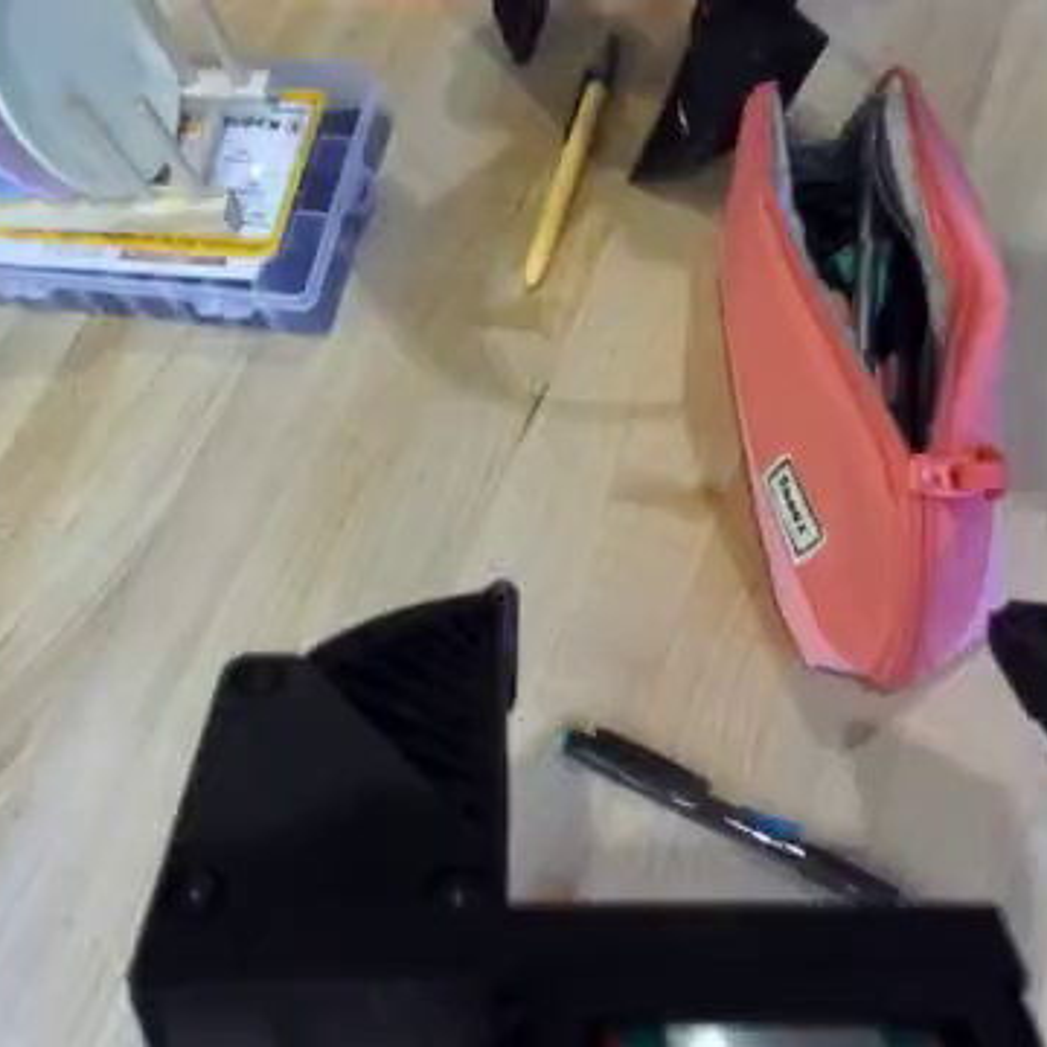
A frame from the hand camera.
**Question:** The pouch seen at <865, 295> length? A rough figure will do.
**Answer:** about 23 centimeters

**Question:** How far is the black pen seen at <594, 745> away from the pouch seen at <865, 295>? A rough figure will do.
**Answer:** about 20 centimeters

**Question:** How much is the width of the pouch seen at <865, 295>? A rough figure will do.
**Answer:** about 10 centimeters

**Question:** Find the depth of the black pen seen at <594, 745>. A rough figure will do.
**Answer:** about 40 centimeters

